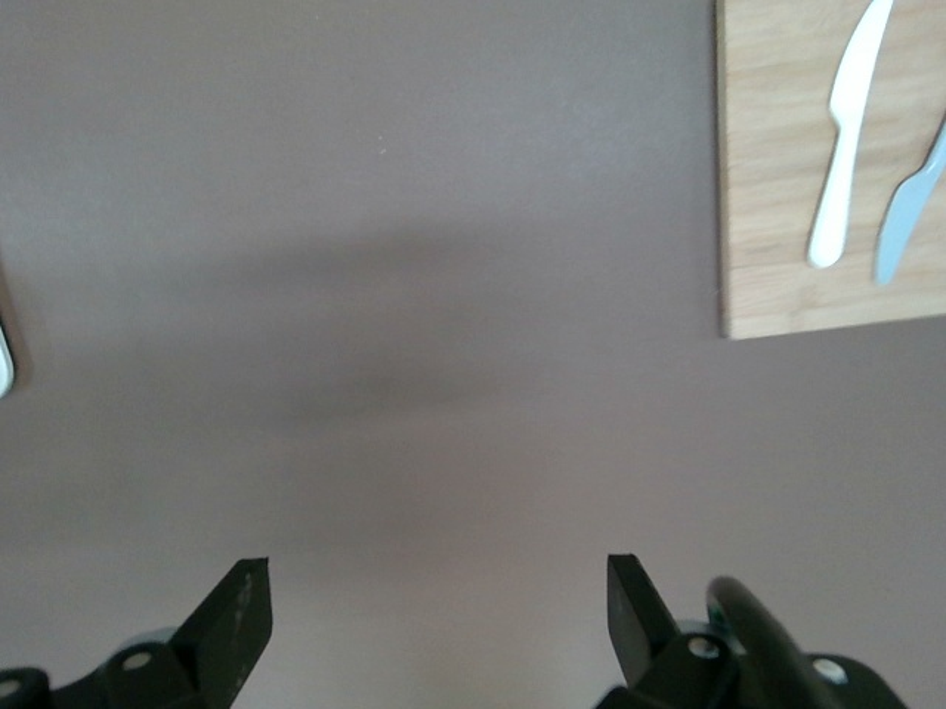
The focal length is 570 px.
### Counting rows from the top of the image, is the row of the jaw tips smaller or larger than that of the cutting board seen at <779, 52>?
larger

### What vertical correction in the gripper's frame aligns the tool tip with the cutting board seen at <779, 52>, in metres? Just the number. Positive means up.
+0.236

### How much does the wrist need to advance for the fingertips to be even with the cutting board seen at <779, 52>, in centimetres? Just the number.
23.9

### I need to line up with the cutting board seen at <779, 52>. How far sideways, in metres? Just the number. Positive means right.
+0.214

